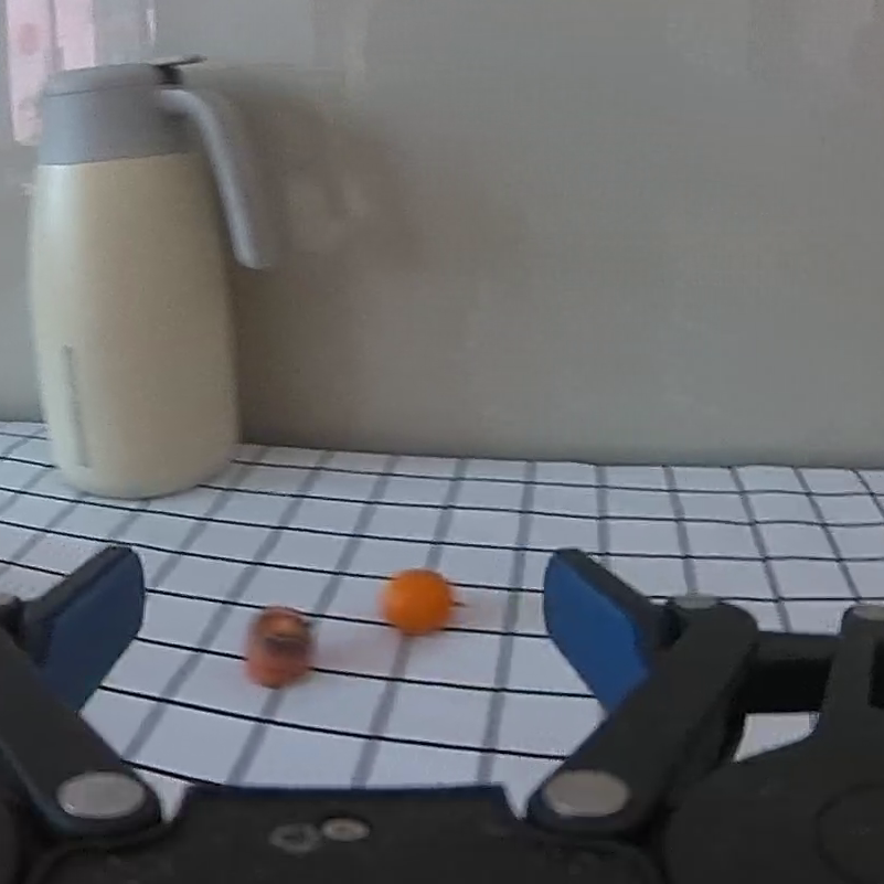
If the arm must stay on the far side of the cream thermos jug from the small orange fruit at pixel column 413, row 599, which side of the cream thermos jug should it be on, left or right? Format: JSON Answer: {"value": "left"}
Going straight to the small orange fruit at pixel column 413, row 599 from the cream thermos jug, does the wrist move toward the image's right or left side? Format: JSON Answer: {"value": "right"}
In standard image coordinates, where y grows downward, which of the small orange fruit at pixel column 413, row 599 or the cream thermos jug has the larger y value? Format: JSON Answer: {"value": "the small orange fruit"}
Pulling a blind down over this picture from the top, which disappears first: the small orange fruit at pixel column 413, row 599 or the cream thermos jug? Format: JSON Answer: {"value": "the cream thermos jug"}
